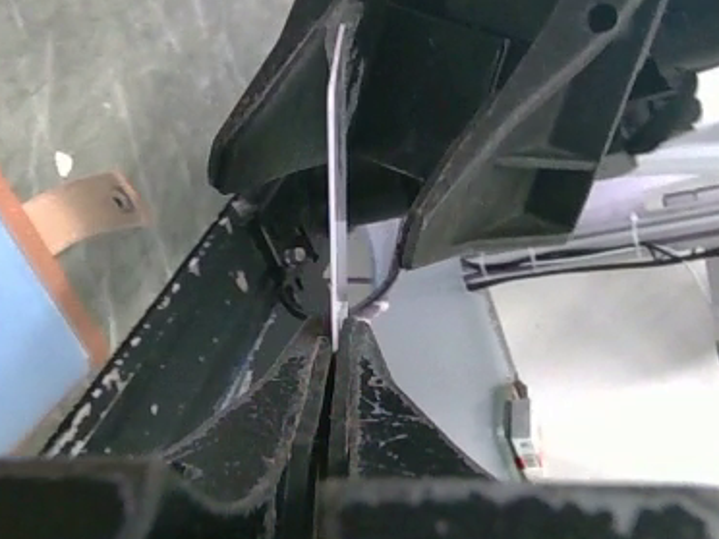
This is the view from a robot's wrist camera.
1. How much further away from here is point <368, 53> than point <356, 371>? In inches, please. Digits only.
3.9
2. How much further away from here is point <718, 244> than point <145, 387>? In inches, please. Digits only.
18.1
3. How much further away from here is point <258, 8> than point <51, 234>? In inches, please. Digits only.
8.0
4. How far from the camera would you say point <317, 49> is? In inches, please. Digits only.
7.4
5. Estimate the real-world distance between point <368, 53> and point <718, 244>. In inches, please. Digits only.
26.9
